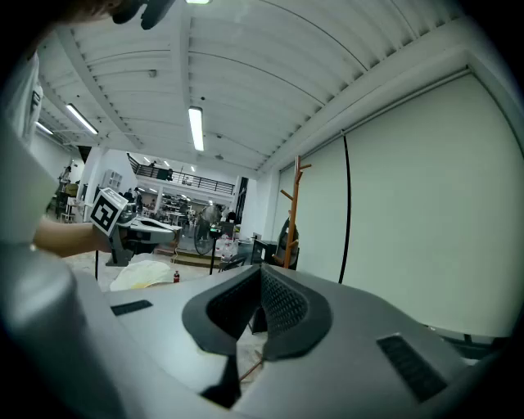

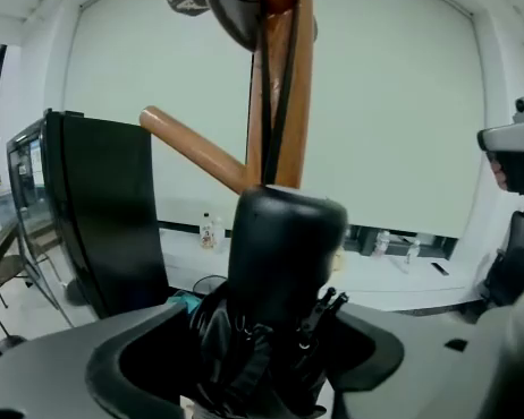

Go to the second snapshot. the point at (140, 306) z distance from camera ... 0.51 metres
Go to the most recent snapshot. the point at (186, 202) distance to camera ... 1.05 metres
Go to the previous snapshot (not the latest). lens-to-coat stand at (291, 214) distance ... 0.73 metres
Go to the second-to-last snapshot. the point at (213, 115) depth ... 1.79 metres
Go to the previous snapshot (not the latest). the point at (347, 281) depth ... 1.03 metres
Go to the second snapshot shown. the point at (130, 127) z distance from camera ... 0.44 metres
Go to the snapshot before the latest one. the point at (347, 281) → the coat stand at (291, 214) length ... 1.06 metres
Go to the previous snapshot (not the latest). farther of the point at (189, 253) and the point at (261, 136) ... The point at (189, 253)
